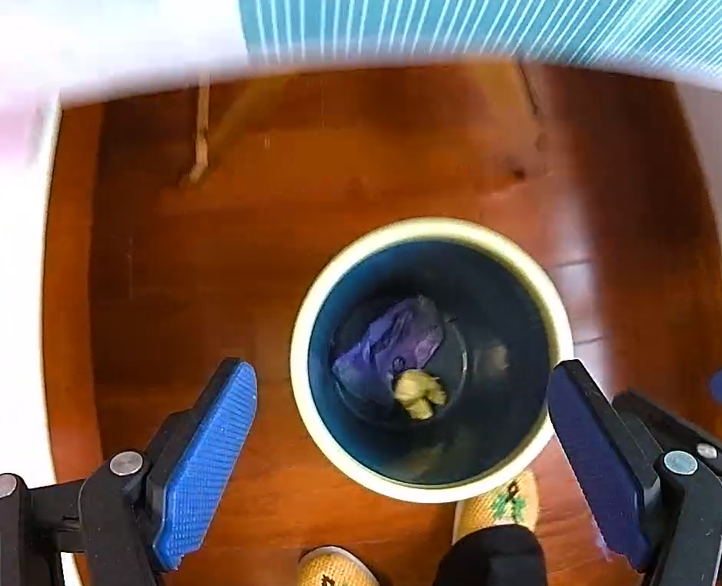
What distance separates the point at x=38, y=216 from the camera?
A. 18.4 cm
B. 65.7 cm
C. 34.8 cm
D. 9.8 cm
C
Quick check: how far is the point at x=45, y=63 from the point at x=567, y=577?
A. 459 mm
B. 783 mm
B
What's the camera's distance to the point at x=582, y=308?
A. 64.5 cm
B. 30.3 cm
A
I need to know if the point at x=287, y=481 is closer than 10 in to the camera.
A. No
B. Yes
A
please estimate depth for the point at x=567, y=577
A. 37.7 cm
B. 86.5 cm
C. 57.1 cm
C
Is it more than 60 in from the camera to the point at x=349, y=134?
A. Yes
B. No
B
